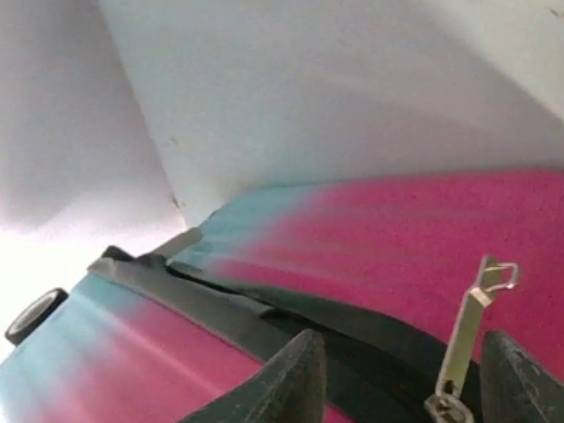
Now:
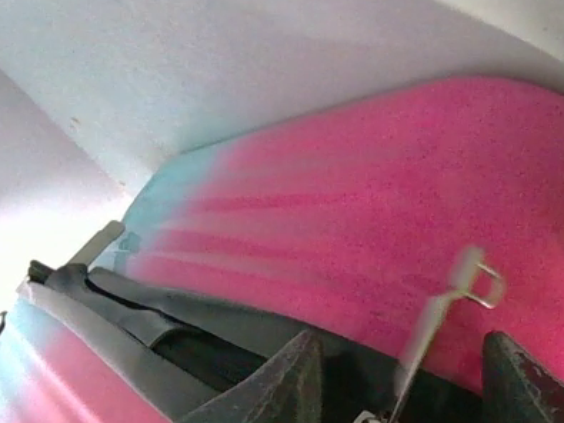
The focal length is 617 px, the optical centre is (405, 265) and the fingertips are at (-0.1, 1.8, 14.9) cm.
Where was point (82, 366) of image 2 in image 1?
[175, 330]
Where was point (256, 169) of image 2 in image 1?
[345, 208]
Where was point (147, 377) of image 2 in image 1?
[258, 342]
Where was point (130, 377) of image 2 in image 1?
[237, 341]
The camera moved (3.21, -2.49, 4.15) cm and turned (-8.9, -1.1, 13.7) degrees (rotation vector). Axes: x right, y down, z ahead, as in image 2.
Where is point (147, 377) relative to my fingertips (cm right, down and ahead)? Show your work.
In image 1: (258, 342)
Lens distortion: small
With the camera's turn undone = (258, 342) rotated by (8.9, 1.1, -13.7) degrees = (283, 277)
Parallax in x = 283 - 147 = 136 px
Pixels from centre = 283 - 405 = -122 px
Depth = (focal length · move right - pixels from centre · move ahead) / parallax = (617 · 3.21 - (-122) · 4.15) / 136 = (1980.57 - (-506.3)) / 136 = 2486.87 / 136 = 18.3 cm
Right of the camera = (x - centre x) · depth / focal length = (147 - 405) · 18.3 / 617 = -7.7 cm
Down from the camera = (y - centre y) · depth / focal length = (377 - 265) · 18.3 / 617 = 3.3 cm
From the fingertips = (right, down, depth) - fingertips = (-7.7, 3.3, 18.3) - (-0.1, 1.8, 14.9) = (-7.6, 1.5, 3.4) cm
If I closed now, would that point be between the fingertips? no
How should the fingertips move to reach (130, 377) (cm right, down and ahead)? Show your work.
In image 1: (237, 341)
Lens distortion: small
With the camera's turn undone = (237, 341) rotated by (8.9, 1.1, -13.7) degrees = (263, 281)
Parallax in x = 263 - 130 = 133 px
Pixels from centre = 263 - 405 = -142 px
Depth = (focal length · move right - pixels from centre · move ahead) / parallax = (617 · 3.21 - (-142) · 4.15) / 133 = (1980.57 - (-589.3)) / 133 = 2569.87 / 133 = 19.3 cm
Right of the camera = (x - centre x) · depth / focal length = (130 - 405) · 19.3 / 617 = -8.6 cm
Down from the camera = (y - centre y) · depth / focal length = (377 - 265) · 19.3 / 617 = 3.5 cm
From the fingertips = (right, down, depth) - fingertips = (-8.6, 3.5, 19.3) - (-0.1, 1.8, 14.9) = (-8.5, 1.7, 4.4) cm
If I closed now, would that point be between the fingertips? no
